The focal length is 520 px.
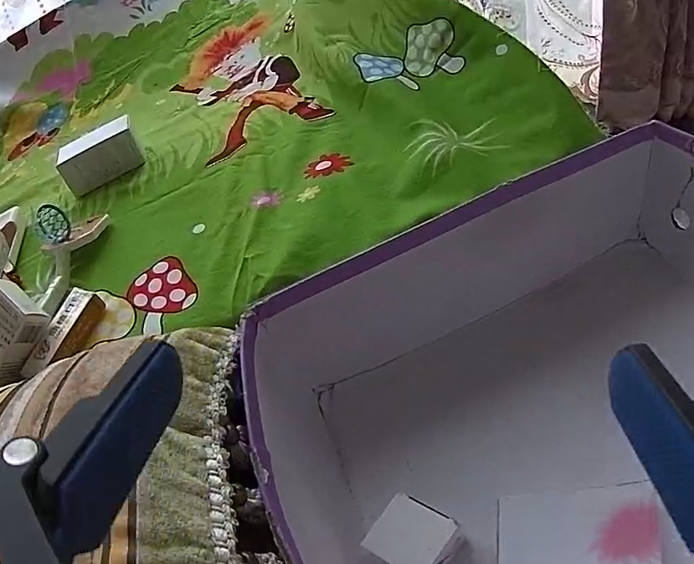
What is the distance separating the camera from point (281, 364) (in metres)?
0.318

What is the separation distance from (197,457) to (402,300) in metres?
0.169

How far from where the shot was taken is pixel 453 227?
300 millimetres

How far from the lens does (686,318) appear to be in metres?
0.316

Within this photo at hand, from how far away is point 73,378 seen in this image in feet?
0.744

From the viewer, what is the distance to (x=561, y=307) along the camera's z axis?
0.358 meters

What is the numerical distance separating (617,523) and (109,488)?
25.5 centimetres

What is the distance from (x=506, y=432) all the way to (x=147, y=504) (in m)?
0.224

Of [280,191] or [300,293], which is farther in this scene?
[280,191]

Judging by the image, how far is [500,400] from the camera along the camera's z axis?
0.328 meters

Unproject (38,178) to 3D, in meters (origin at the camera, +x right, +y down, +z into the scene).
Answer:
(-0.374, -0.106, 0.530)

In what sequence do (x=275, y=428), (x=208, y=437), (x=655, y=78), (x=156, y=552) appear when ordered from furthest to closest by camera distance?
(x=655, y=78)
(x=275, y=428)
(x=208, y=437)
(x=156, y=552)

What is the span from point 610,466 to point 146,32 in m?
0.723

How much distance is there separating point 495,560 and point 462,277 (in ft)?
0.599

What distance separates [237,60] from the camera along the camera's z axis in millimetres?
543

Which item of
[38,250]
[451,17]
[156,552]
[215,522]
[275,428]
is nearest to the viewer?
[156,552]

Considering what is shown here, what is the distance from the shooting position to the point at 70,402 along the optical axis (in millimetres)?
210

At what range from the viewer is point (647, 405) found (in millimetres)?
88

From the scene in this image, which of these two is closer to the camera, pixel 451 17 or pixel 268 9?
pixel 451 17

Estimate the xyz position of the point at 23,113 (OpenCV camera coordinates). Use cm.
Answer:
(-47.9, -21.8, 61.4)

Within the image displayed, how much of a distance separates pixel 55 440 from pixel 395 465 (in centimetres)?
27.4

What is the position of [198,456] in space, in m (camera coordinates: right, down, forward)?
(-0.065, 0.077, 0.210)

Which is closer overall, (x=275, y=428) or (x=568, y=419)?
(x=275, y=428)
